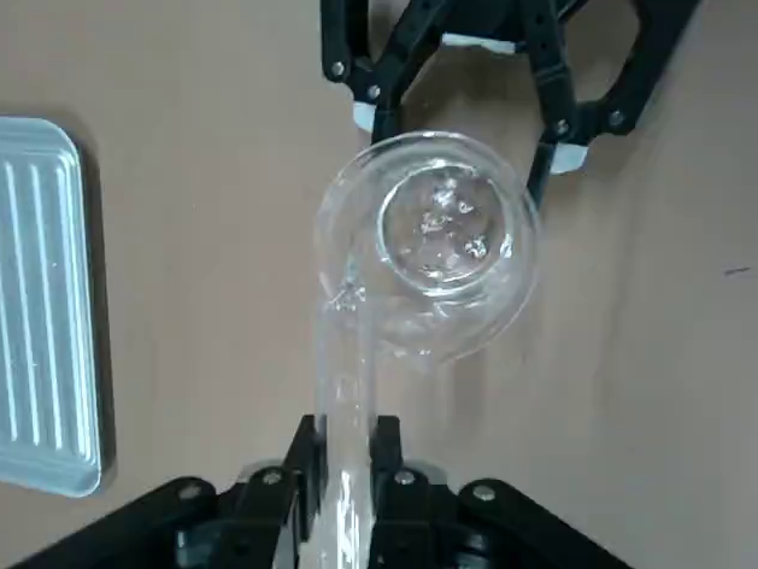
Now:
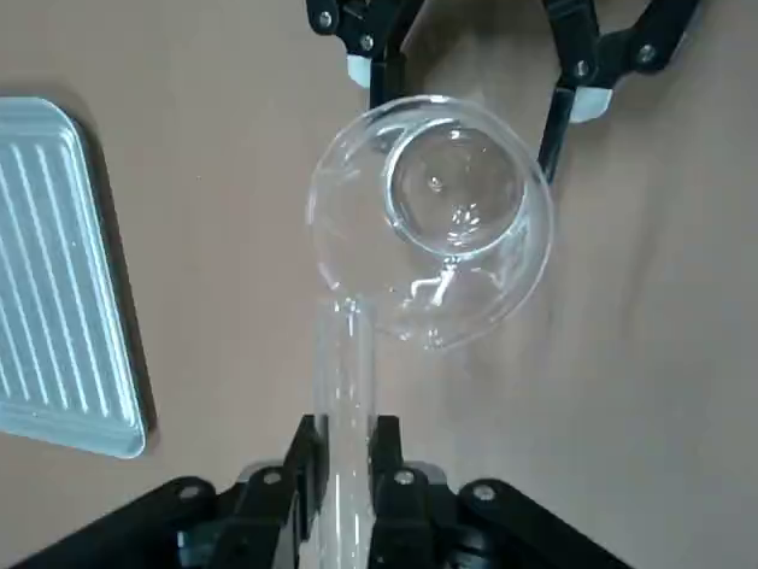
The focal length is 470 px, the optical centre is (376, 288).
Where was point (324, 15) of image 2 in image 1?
[337, 65]
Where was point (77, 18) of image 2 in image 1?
[94, 52]
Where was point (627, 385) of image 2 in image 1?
[596, 426]
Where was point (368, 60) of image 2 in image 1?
[372, 108]
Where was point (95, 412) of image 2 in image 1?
[48, 446]
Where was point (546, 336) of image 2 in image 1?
[521, 376]
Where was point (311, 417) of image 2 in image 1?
on the gripper
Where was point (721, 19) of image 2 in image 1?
[672, 102]
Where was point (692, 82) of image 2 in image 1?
[651, 151]
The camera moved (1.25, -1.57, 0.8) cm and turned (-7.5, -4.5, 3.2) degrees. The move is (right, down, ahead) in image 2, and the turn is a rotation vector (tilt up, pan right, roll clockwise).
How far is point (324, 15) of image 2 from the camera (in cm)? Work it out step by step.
Match in image 1: (337, 65)
Lens distortion: small
Corrected for the turn = (337, 65) rotated by (7.5, 4.5, -3.2) degrees = (357, -13)
Shift in x = 357 − 324 = 33 px
Pixels from centre = 357 − 376 = -19 px
Depth = (focal length × move right − pixels from centre × move ahead) / shift = (470 × 1.25 − (-19) × 0.8) / 33 = (587.5 − (-15.2)) / 33 = 602.7 / 33 = 18.3 cm
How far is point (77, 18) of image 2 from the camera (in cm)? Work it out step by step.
Match in image 1: (94, 52)
Lens distortion: small
Corrected for the turn = (94, 52) rotated by (7.5, 4.5, -3.2) degrees = (109, -1)
Shift in x = 109 − 77 = 32 px
Pixels from centre = 109 − 376 = -267 px
Depth = (focal length × move right − pixels from centre × move ahead) / shift = (470 × 1.25 − (-267) × 0.8) / 32 = (587.5 − (-213.6)) / 32 = 801.1 / 32 = 25.0 cm
